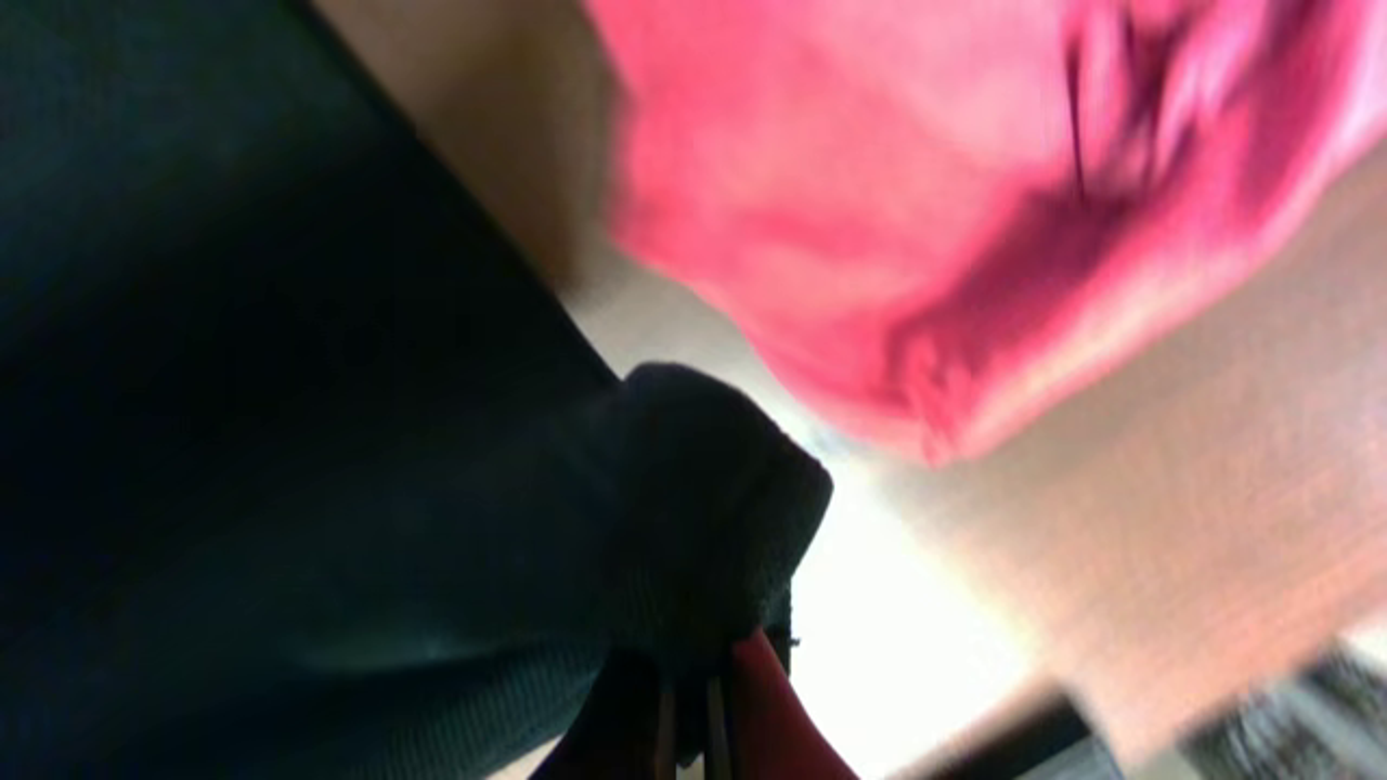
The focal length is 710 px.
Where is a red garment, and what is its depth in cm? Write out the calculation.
Pixel: (956, 185)
Endpoints: (616, 230), (1290, 230)
Span in the image = 1290 − 616 = 674 px
Physical span ≈ 17.5 cm
Depth = focal length × physical span / span in the image = 710 × 17.5 / 674 = 18.4 cm
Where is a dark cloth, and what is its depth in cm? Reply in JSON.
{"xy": [358, 508], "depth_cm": 19.6}
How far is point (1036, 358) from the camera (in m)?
0.19
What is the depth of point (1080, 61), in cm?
18.4
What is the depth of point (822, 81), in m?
0.19
